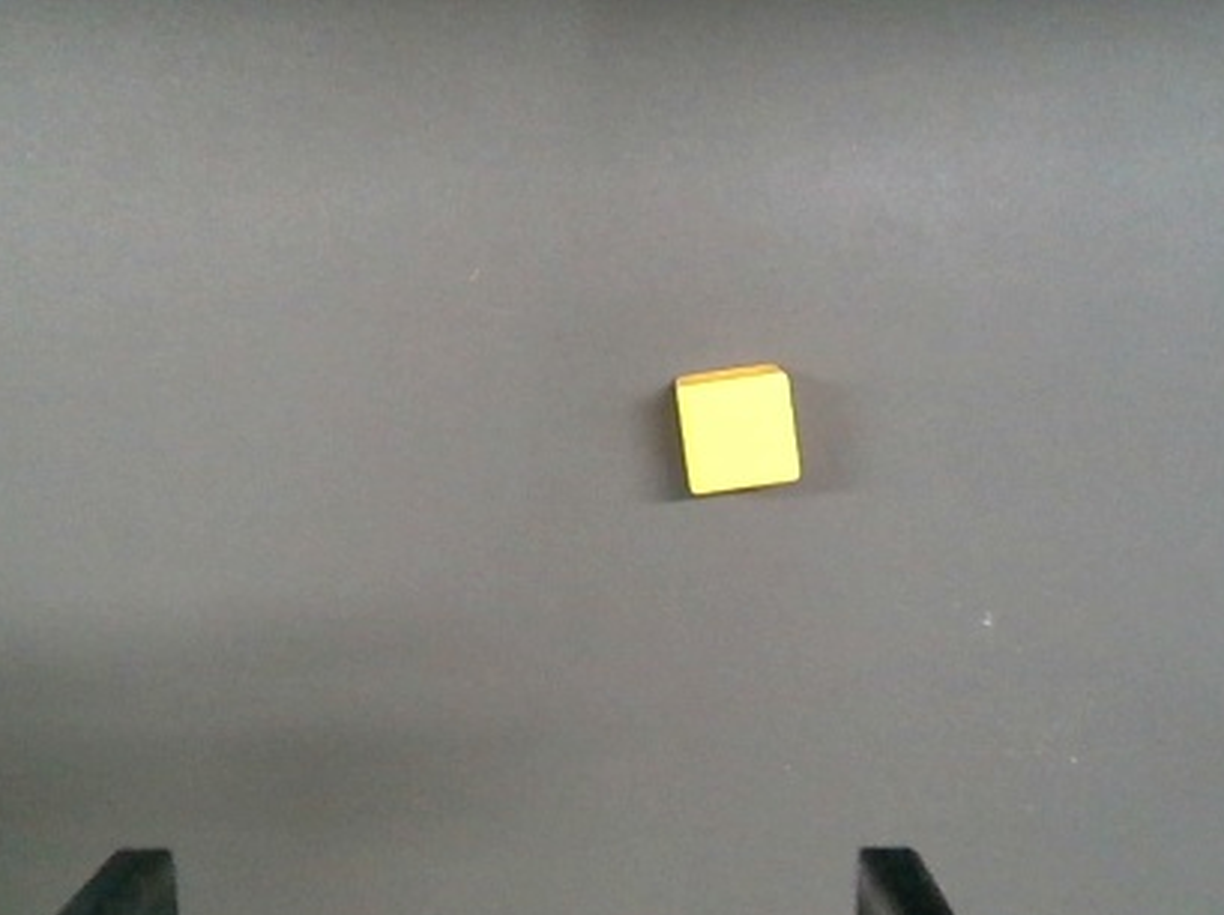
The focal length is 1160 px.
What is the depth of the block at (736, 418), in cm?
53.0
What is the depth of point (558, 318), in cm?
57.0
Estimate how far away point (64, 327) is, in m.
0.586
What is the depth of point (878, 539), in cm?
57.9
